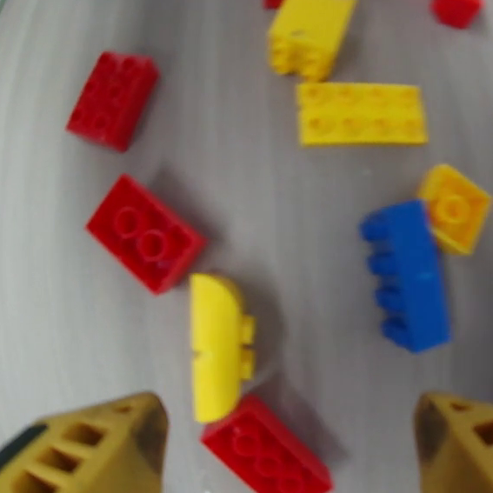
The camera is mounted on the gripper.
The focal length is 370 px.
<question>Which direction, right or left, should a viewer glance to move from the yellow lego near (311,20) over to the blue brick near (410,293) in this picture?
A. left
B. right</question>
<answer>B. right</answer>
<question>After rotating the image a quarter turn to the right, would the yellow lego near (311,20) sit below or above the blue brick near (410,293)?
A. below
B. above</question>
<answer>B. above</answer>
